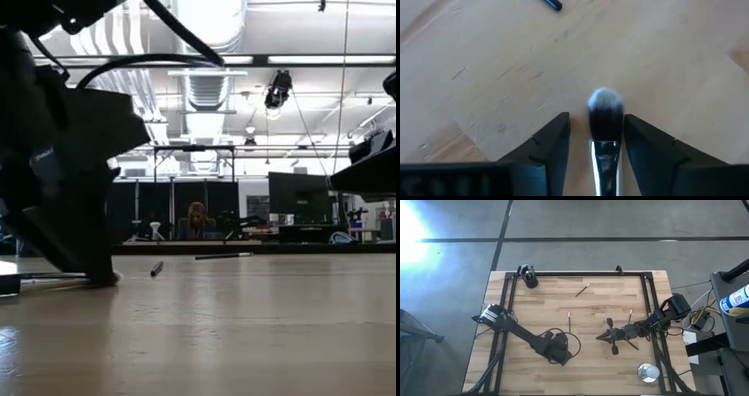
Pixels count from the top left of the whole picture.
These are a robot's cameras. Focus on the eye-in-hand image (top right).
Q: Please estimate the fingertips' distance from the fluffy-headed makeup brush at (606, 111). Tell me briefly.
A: The separation between the fingertips and the fluffy-headed makeup brush at (606, 111) measures 1.0 cm.
